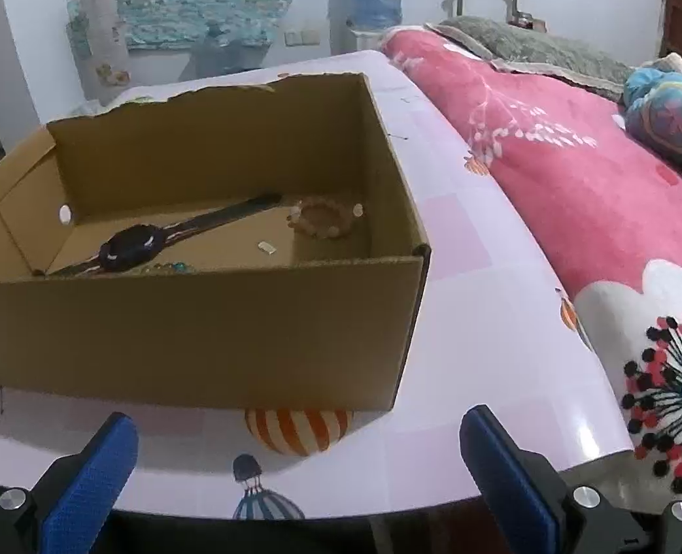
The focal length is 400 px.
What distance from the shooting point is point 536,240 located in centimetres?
30.5

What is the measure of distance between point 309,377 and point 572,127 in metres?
0.494

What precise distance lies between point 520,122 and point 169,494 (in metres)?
0.497

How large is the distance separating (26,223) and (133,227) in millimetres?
103

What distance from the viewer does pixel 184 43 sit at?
5.678ft

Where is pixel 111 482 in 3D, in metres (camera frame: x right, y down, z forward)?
(-0.057, 0.051, 0.079)

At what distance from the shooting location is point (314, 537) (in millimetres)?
166

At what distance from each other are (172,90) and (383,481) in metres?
0.764

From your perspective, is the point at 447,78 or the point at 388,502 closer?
the point at 388,502

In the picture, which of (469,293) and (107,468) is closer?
(107,468)

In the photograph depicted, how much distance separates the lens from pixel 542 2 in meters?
1.737

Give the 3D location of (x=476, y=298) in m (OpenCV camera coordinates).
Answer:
(0.091, 0.013, 0.259)

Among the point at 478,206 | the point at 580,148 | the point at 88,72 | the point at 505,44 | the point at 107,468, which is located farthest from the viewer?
the point at 88,72

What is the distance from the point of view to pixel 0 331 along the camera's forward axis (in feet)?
0.513

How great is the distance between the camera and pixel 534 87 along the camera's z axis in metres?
0.569

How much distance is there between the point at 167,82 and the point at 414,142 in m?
1.967

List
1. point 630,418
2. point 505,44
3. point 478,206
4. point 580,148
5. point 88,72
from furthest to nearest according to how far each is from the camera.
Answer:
1. point 88,72
2. point 505,44
3. point 580,148
4. point 478,206
5. point 630,418

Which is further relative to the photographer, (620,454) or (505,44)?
(505,44)

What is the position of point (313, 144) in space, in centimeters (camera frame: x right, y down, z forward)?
(-2.1, -11.3, 32.9)

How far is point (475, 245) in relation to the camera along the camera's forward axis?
0.293 meters

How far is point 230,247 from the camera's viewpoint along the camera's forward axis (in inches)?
12.26

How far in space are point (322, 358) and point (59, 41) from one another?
2196 mm

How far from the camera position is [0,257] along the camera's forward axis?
236 mm
